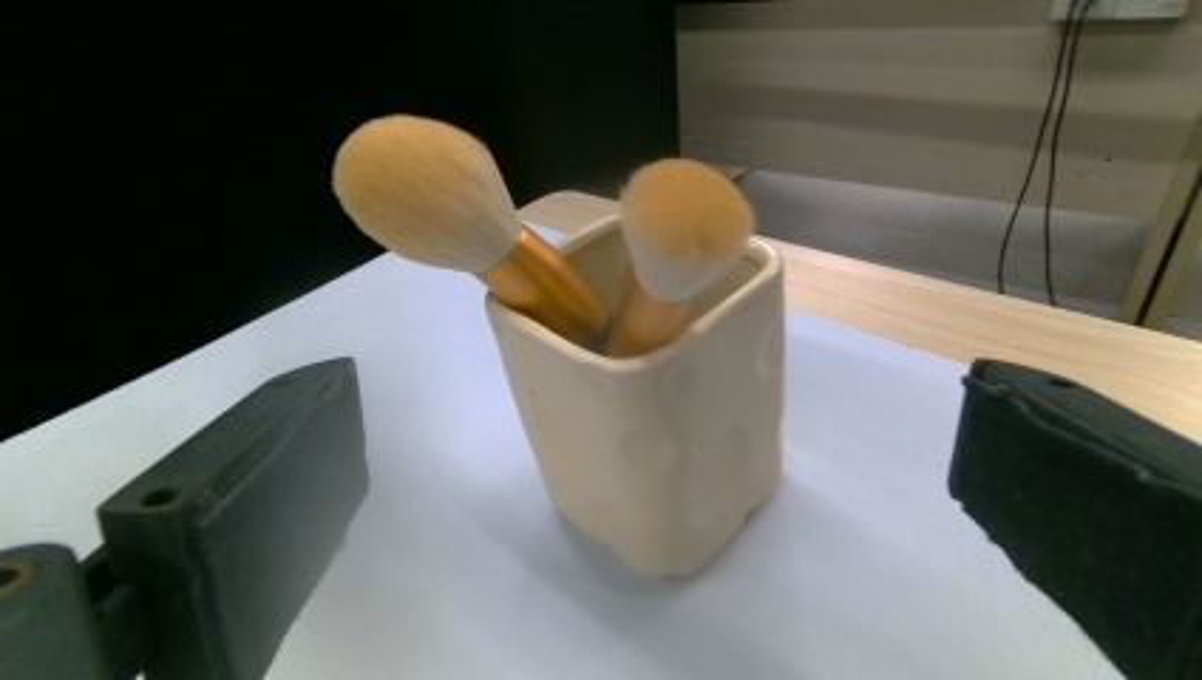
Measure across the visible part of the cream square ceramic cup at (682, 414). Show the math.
True size ≈ 9.4 cm
Edges: (533, 448), (782, 392)
Size in the image = √((782 − 533)² + (448 − 392)²) = 255 px
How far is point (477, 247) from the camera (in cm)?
18.0
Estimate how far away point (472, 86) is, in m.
1.02
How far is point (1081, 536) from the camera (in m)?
0.06
